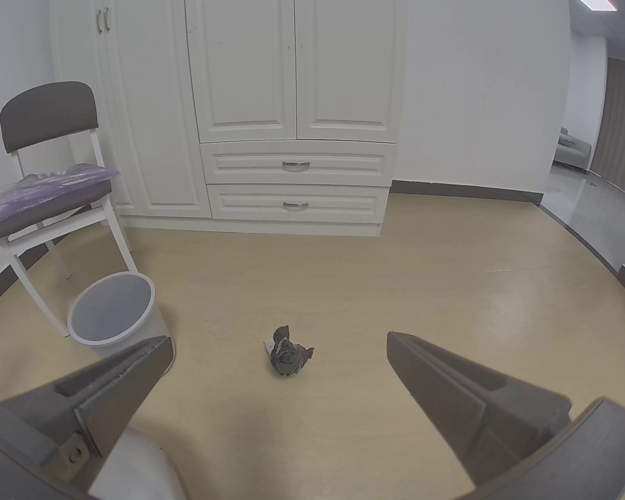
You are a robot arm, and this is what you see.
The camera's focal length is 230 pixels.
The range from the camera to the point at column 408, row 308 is 31.0 in.
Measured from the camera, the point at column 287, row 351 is 19.2 in away.
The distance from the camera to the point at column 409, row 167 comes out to 57.6 in.
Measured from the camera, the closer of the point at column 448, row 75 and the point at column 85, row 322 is the point at column 85, row 322.
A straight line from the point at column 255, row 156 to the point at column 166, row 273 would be 23.7 in long.
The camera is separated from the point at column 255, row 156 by 33.8 in.
